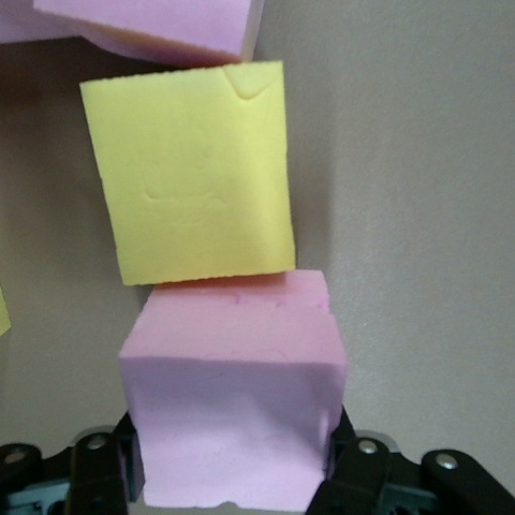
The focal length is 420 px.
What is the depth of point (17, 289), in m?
0.199
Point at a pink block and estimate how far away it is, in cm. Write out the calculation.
Position in the image: (234, 365)
Edges: (128, 409), (343, 385)
Span in the image = √((343 - 128)² + (409 - 385)²) = 216 px
Actual span ≈ 6.1 cm
Depth = focal length × actual span / span in the image = 420 × 6.1 / 216 = 11.9 cm
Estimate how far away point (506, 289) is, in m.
0.197
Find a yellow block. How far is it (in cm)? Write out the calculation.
Position in the image: (191, 144)
Edges: (181, 71), (199, 277)
Span in the image = √((199 - 181)² + (277 - 71)²) = 207 px
Actual span ≈ 6.2 cm
Depth = focal length × actual span / span in the image = 420 × 6.2 / 207 = 12.6 cm
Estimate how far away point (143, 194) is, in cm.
12.8
